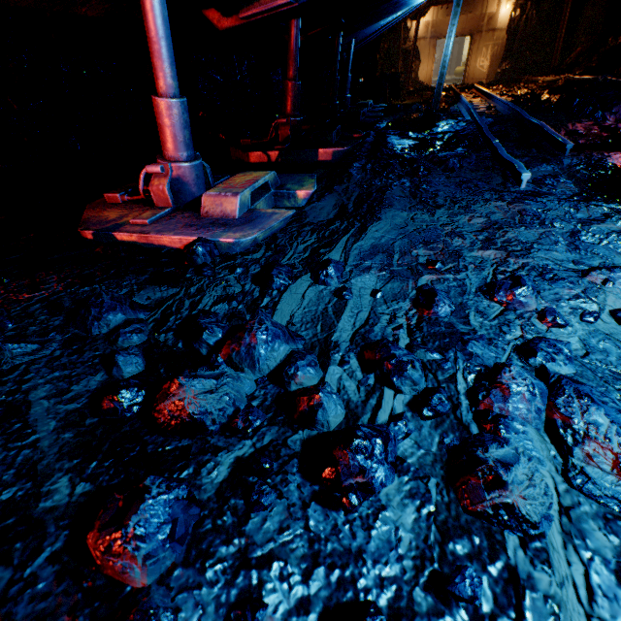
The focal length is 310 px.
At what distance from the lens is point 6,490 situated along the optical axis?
0.90 metres

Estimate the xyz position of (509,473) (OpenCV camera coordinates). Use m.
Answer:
(0.56, 0.46, 0.88)

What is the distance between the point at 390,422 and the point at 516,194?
287cm

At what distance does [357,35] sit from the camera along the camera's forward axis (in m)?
7.68

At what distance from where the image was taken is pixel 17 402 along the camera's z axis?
1170 mm

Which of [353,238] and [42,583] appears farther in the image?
[353,238]

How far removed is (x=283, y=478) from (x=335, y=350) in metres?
0.61

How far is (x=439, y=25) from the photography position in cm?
1708

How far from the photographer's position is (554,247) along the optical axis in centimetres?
209

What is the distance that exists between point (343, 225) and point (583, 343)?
1693 millimetres

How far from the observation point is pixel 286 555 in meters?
0.78

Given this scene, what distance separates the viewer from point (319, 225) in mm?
2598

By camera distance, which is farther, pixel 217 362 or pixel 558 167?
pixel 558 167

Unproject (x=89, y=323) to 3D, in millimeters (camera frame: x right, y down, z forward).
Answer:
(-1091, 65, 1535)

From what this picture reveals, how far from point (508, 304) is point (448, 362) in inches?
23.0

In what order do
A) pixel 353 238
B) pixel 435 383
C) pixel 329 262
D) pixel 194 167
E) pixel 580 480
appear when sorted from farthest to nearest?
pixel 194 167 → pixel 353 238 → pixel 329 262 → pixel 435 383 → pixel 580 480

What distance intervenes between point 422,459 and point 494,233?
1.94 meters

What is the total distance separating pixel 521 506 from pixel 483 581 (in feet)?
0.70

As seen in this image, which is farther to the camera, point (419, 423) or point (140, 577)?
point (419, 423)

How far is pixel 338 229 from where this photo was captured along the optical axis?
2453 mm

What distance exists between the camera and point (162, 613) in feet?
2.13

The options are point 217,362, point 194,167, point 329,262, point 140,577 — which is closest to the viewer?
point 140,577

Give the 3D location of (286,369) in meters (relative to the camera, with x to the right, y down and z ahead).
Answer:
(-0.10, 0.24, 1.25)
